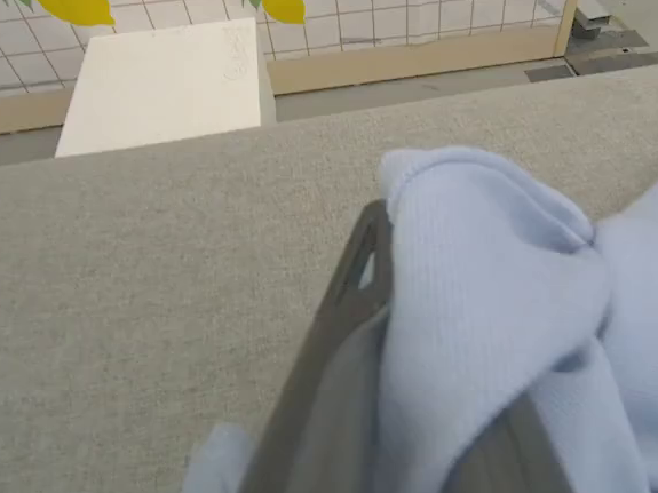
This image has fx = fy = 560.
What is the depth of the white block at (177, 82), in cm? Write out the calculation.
Actual size ≈ 23.2 cm
Edge pixels: (71, 97), (264, 71)
Size in pixels = √((264 − 71)² + (97 − 71)²) = 195 px
Distance = focal length × actual size ÷ size in pixels = 560 × 23.2 ÷ 195 = 66.6 cm
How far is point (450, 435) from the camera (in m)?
0.06
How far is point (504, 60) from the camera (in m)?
0.90
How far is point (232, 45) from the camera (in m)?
0.72
